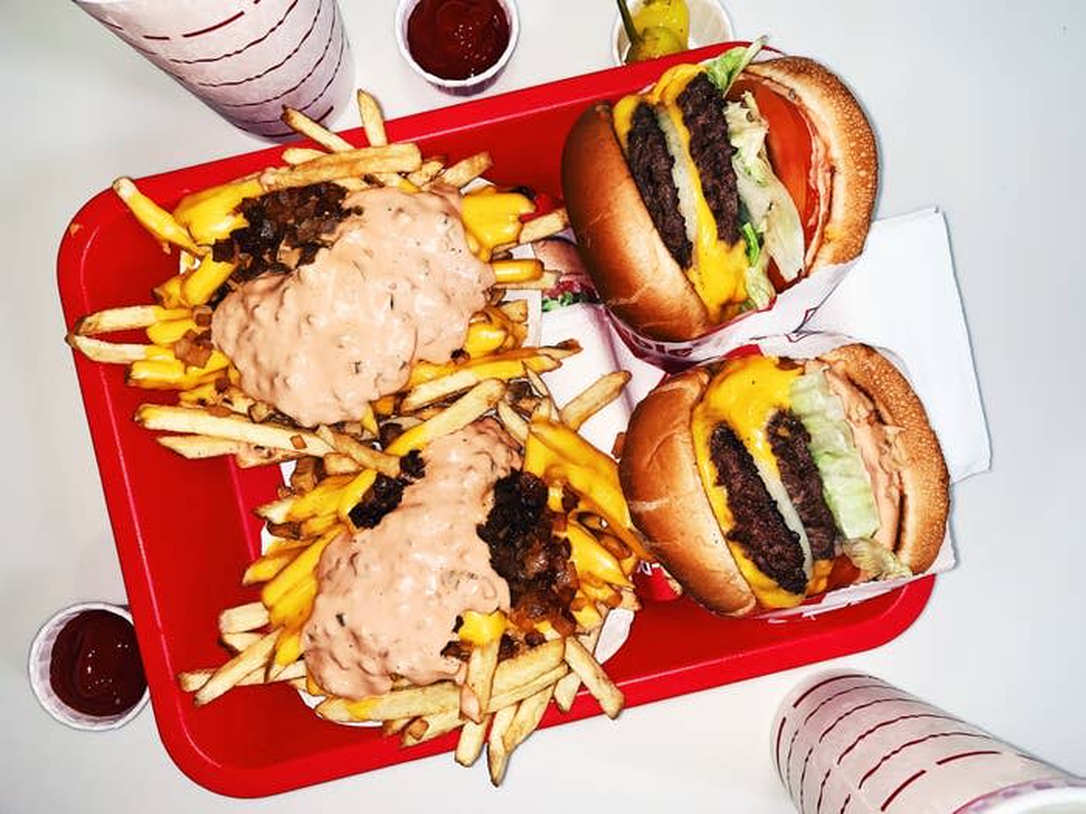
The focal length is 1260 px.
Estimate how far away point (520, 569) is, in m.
0.54
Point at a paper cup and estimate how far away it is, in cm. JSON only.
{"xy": [899, 754], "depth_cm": 50.2}
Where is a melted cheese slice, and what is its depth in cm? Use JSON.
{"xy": [750, 422], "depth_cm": 51.8}
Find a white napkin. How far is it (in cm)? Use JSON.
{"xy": [916, 329], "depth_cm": 59.1}
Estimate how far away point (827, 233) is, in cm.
55.1
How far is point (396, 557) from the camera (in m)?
0.53
